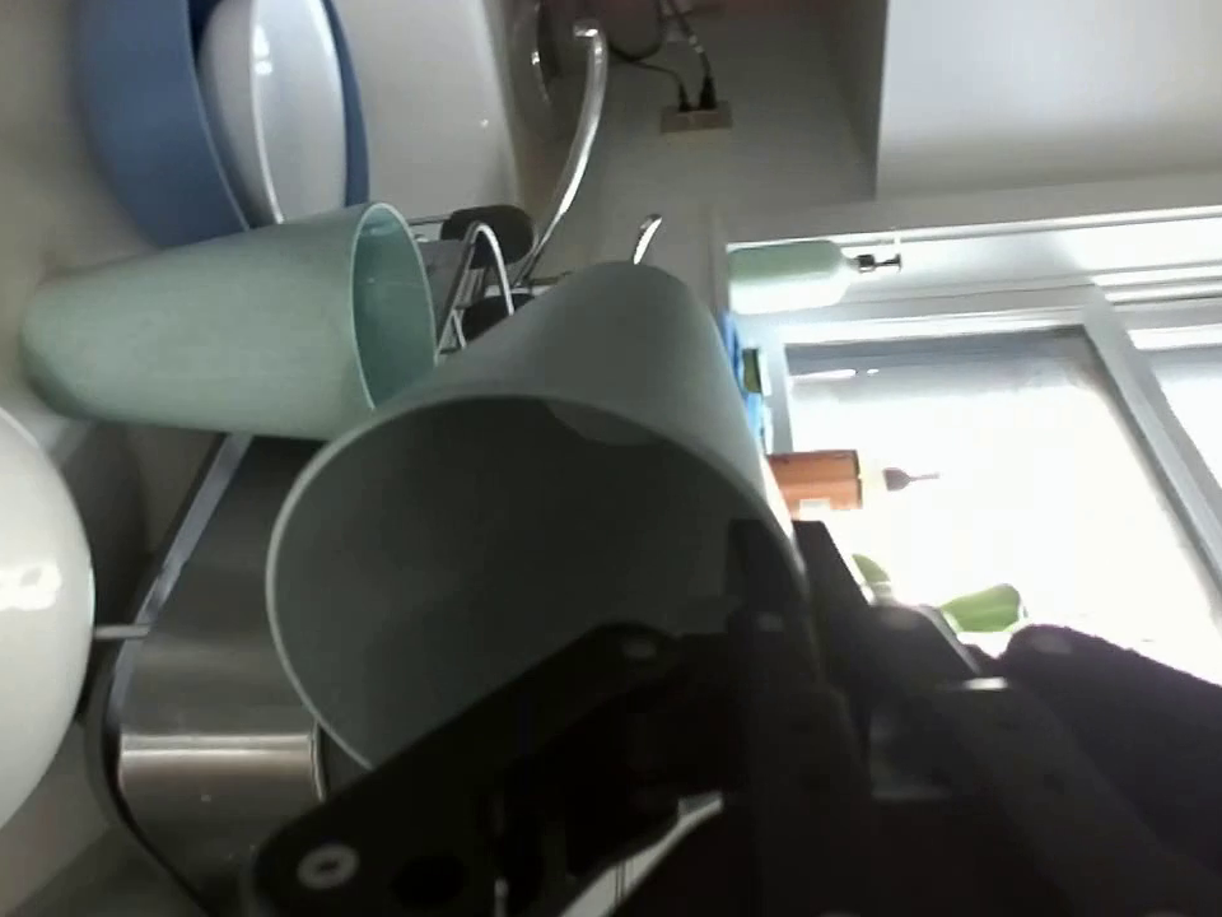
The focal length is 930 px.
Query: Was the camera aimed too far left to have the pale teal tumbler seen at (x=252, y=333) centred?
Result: No
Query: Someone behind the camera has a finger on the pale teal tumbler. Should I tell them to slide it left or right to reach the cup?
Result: Right
